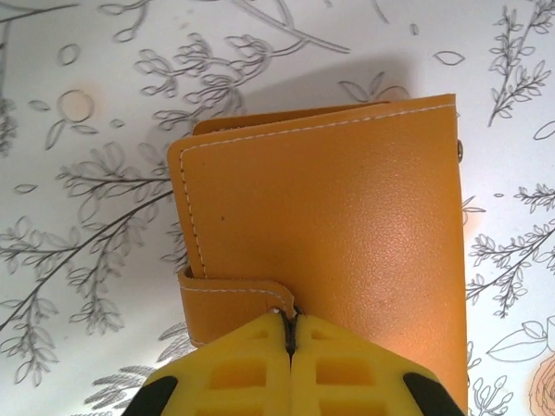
(1) What's the camera depth reading for the holder seen at (326,230) (centimeters)? Number only.
Solution: 9.5
(2) Please give distance of the holder seen at (326,230) from the point at (395,321). (Unit: centimeters) Number only.
Solution: 3.3
(3) How distant is the point at (132,336) from the point at (311,148) (centimeters)? Number only.
Solution: 8.3
(4) Tell me the distance between the point at (1,230) and the point at (123,45). (Unit: centimeters) Number only.
Solution: 6.4
(5) Depth reading at the point at (132,336) (centimeters)? Number only.
Solution: 11.6
(6) At what distance from the camera does the point at (507,42) appear (centimeters)? Number only.
Solution: 11.5
